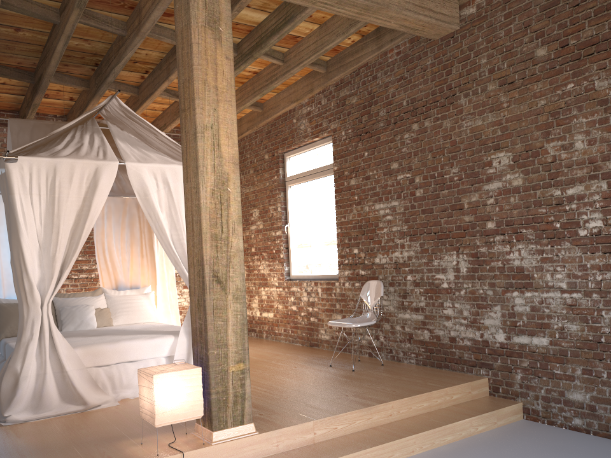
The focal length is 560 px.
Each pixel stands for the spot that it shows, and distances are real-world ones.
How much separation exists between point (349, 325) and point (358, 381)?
0.68m

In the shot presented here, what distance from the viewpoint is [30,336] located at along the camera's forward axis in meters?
4.54

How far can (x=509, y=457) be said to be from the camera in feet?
12.2

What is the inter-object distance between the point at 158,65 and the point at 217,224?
12.1 ft

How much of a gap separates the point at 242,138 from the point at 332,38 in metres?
3.43

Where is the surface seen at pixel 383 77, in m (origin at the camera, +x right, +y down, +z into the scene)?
(0.83, -1.62, 6.13)

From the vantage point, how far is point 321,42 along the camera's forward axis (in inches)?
235

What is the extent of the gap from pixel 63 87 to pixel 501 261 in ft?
18.4

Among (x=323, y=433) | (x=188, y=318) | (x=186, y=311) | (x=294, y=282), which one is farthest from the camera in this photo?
(x=186, y=311)

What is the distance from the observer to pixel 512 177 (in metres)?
4.73

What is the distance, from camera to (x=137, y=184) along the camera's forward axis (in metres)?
5.14

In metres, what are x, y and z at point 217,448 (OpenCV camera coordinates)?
(-0.55, 1.39, 3.49)

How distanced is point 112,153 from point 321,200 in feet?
9.54

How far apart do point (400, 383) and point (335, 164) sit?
2966mm

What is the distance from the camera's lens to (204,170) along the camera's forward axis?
3654mm

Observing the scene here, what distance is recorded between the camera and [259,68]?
7.00 m

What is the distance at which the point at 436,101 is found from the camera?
5472mm

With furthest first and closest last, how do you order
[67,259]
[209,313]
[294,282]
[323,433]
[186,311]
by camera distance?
1. [186,311]
2. [294,282]
3. [67,259]
4. [323,433]
5. [209,313]

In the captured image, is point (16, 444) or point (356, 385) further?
point (356, 385)

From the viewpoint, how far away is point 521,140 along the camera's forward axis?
465 centimetres

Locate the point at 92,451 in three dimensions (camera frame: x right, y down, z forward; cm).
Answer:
(-134, 141, 352)

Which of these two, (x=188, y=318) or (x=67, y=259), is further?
(x=188, y=318)

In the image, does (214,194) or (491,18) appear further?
(491,18)
